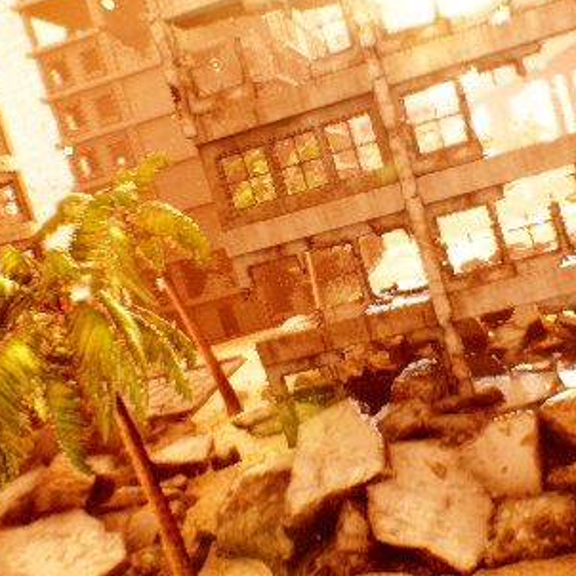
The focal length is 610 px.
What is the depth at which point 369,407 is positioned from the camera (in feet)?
56.3

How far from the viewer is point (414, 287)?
55.8 feet

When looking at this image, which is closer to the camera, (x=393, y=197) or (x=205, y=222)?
(x=393, y=197)

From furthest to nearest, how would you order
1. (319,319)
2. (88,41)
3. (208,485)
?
(88,41) → (208,485) → (319,319)

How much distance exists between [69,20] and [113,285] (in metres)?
26.7

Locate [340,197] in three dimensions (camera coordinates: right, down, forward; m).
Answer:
(1.39, -2.34, 15.17)

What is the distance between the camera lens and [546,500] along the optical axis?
11597 mm

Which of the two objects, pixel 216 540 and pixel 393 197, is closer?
pixel 393 197

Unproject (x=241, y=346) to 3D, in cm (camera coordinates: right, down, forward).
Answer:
(-259, 334, 3889)

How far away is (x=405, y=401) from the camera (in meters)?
15.7

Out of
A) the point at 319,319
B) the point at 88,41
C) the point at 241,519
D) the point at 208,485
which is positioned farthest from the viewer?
the point at 88,41

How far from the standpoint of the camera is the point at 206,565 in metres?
16.1

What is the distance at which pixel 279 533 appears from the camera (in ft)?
45.7

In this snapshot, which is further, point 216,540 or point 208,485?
point 208,485

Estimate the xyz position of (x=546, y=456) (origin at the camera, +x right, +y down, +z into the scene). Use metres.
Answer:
(5.48, 3.49, 12.63)

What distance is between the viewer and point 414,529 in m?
12.2

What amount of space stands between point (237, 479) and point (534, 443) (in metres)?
8.87

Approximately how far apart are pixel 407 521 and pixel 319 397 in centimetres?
478

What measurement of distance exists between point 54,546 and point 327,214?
10.7m

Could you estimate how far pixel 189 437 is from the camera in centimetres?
2115

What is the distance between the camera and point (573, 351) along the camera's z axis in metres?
17.8

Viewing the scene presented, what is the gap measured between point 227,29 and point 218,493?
3620cm

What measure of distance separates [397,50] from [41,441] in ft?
50.9
